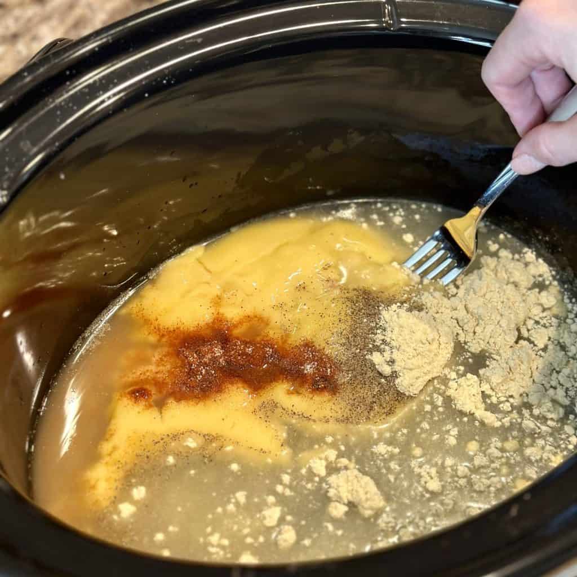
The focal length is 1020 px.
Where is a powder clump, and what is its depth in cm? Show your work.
Location: (411, 347)
Opposite edges: (393, 305), (425, 384)
Span in the image = √((425 - 393)² + (384 - 305)²) = 85 px
True span ≈ 4.2 cm
Distance = focal length × true span / span in the image = 1020 × 4.2 / 85 = 50.4 cm
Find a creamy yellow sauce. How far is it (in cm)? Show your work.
Location: (234, 291)
Opposite edges: (88, 485), (360, 224)
Span in the image = √((360 - 88)² + (485 - 224)²) = 377 px
True span ≈ 19.4 cm
Distance = focal length × true span / span in the image = 1020 × 19.4 / 377 = 52.5 cm
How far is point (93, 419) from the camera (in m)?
0.487
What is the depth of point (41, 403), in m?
0.495
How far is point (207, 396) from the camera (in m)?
0.490
